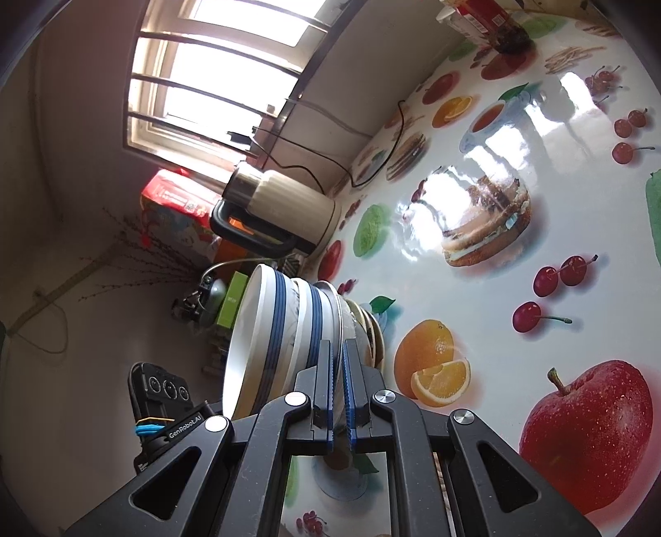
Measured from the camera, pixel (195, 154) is 29 in away.
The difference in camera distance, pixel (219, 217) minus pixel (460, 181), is 8 in.
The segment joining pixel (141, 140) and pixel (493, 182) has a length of 40 in.
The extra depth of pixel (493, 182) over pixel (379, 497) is 1 in.
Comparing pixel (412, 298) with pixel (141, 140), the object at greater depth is pixel (141, 140).
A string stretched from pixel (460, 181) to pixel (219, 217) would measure 15 in.
